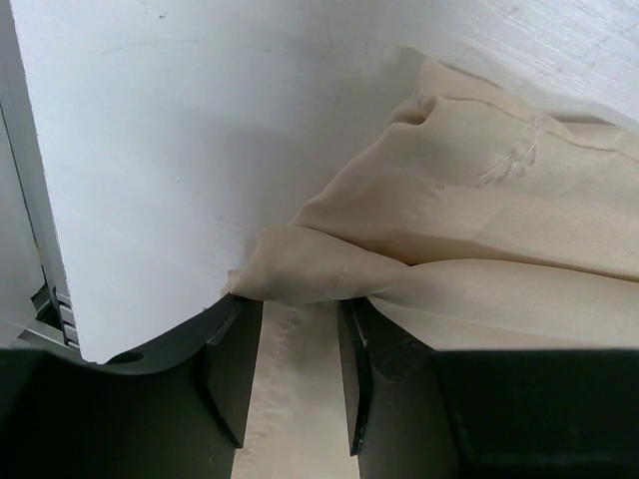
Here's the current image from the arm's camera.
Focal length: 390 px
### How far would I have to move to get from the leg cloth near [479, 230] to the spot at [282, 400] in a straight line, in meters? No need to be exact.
0.12

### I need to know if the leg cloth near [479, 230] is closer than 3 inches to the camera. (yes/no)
No.

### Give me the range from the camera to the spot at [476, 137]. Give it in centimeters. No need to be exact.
10

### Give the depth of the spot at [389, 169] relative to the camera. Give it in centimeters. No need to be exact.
11

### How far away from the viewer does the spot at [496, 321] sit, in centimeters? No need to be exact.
13

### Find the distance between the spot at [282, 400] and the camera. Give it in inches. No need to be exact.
7

